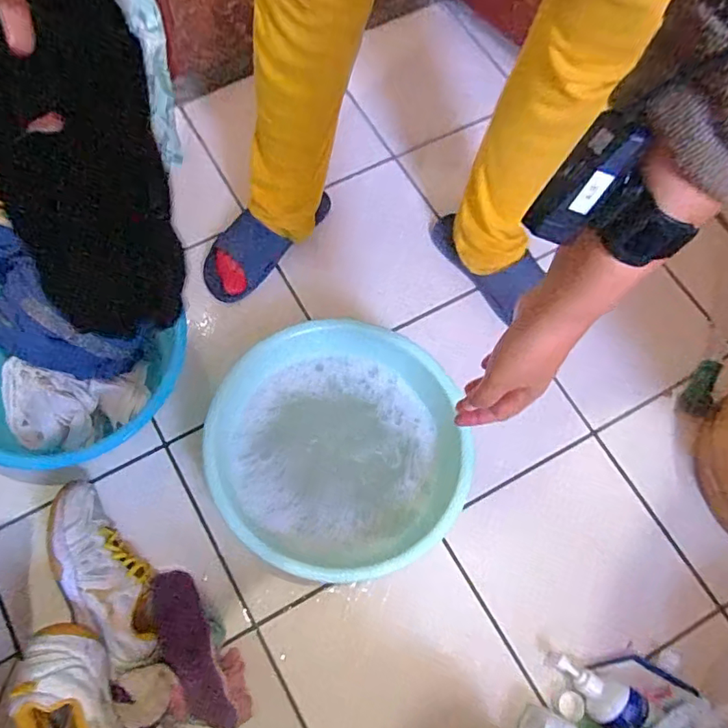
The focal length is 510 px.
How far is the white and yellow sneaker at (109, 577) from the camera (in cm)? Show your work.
Opposite edges: (52, 506), (158, 658)
Actual size parallel to the image plane: about 25.3 cm
Apparent size = sqrt((158 - 52)^2 + (658 - 506)^2) = 185 px
Depth = focal length * actual size / apparent size = 510 * 25.3 / 185 = 69.7 cm
